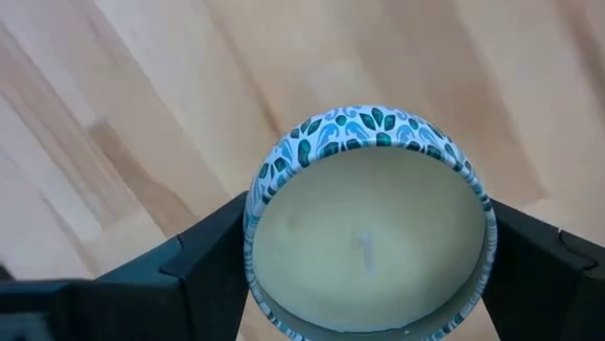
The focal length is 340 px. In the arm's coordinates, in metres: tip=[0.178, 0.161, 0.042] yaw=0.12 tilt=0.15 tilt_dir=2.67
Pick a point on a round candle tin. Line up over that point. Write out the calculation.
Round candle tin: pixel (366, 247)
Where the gripper would land: (365, 209)
Error right in the image ~ 0.001 m
Error up in the image ~ 0.002 m
Image right, in the arm's axes = (cos(yaw), sin(yaw)) = (cos(0.12), sin(0.12)) = (0.993, 0.120)
Image up, in the arm's axes = (-sin(yaw), cos(yaw)) = (-0.120, 0.993)
Move = error right * image right + error up * image up = 0.001 * (0.993, 0.120) + 0.002 * (-0.120, 0.993) = (0.001, 0.002) m
Goal = tip + move = (0.178, 0.161) + (0.001, 0.002) = (0.179, 0.163) m
Length of the move = sqrt(0.001**2 + 0.002**2) = 0.002 m
Already lined up (within 0.02 m)? 0.002 < 0.02, so yes
